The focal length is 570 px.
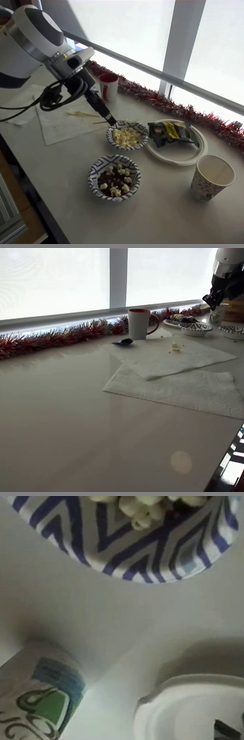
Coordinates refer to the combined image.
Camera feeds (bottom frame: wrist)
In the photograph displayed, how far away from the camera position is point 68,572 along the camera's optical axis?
0.387 m

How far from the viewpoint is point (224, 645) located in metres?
0.352

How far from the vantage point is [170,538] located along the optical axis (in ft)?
0.936

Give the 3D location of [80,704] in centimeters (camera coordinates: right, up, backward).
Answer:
(-3.7, -7.8, -51.2)

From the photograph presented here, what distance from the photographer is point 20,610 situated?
1.501 ft

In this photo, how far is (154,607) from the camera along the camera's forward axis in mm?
363

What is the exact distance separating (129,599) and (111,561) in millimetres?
75

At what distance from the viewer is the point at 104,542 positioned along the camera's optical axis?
0.303m

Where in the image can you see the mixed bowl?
(171, 554)

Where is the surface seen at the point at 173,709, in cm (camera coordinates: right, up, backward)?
(3.8, -6.8, -42.1)

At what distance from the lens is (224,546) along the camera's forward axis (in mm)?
251

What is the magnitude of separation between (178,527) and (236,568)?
0.139 feet

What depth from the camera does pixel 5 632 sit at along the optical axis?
497 mm
